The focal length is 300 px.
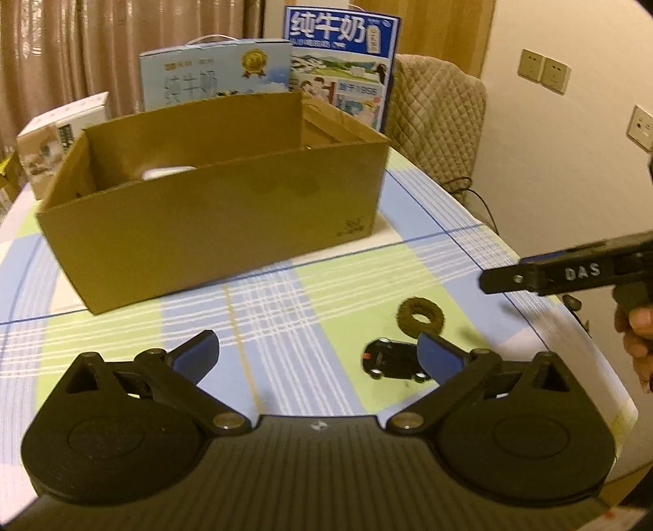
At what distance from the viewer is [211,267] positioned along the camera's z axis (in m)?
0.283

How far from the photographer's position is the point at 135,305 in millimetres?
264

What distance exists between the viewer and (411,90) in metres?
0.665

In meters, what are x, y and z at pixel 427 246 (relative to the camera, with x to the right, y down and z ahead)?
(0.139, -0.016, 0.373)

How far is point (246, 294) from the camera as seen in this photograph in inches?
11.46

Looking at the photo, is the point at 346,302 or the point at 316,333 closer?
the point at 316,333

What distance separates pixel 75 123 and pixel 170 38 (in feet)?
3.330

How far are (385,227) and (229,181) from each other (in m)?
0.226

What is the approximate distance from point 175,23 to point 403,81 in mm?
1063

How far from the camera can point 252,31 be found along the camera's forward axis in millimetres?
1061

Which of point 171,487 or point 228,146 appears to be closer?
point 171,487

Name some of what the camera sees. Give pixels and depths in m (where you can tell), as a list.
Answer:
- black toy car (394,360): 0.229 m
- checked tablecloth (286,302): 0.291 m
- open cardboard box (212,229): 0.255 m
- small box (61,135)
- brown hair scrunchie (420,317): 0.287 m

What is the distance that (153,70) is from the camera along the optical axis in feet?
1.218

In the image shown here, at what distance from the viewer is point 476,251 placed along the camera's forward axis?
1.230ft

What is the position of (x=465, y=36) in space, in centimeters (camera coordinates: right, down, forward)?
(43.0, -65.3, 64.1)

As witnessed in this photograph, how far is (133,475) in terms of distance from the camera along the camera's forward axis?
1.47 inches

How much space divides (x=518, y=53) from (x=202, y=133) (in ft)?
2.927

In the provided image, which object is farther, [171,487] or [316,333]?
[316,333]
